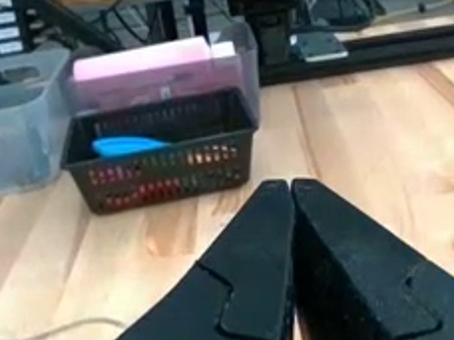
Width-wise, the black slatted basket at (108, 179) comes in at 0.15 m.
